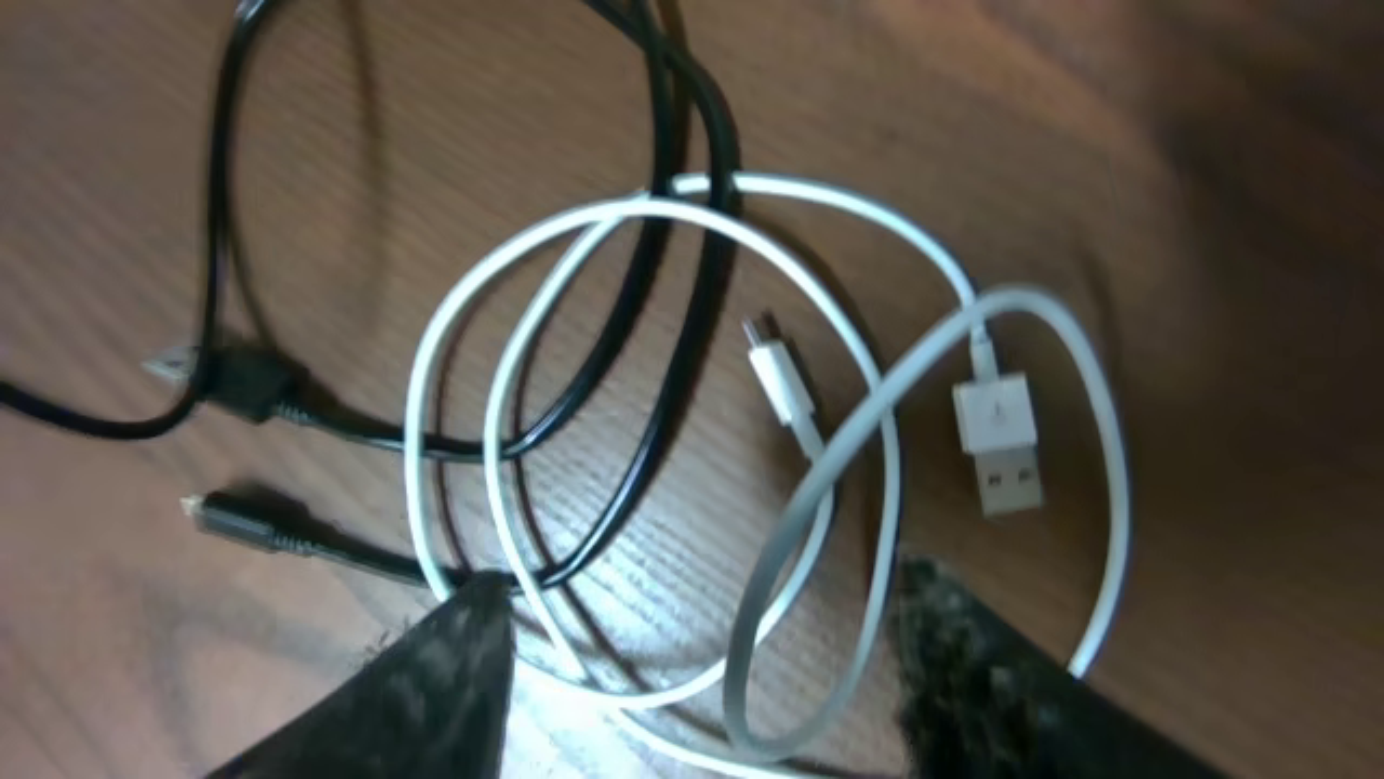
the plug at (997,425) major axis length: 2.7 cm
the plug at (997,425) width: 1.4 cm
the plug at (997,425) distance to camera: 14.0 cm
